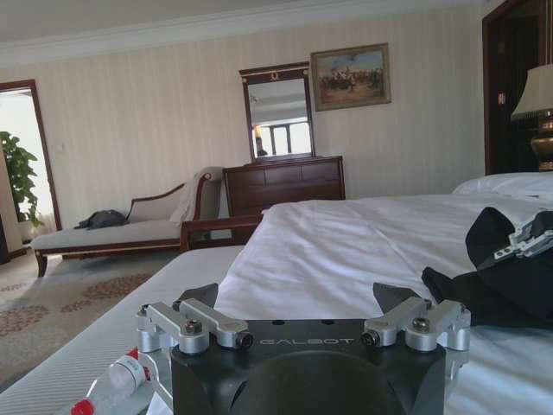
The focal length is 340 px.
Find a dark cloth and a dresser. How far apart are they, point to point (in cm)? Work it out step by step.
Dark cloth: pixel (104, 218), depth ≈ 359.5 cm
Dresser: pixel (256, 185), depth ≈ 335.8 cm
Difference in the image plane ≈ 165.6 cm
Depth difference = 359.5 - 335.8 = 23.7 cm
Total distance = √(difference in the image plane² + depth difference²) = √(165.6² + 23.7²) = 167.3 cm
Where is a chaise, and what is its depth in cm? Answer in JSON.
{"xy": [162, 235], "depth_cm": 321.2}
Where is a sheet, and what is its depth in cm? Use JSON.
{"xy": [314, 258], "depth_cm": 76.5}
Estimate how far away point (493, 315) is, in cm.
41.3
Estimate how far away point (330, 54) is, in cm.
359.4
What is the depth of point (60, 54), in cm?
375.8
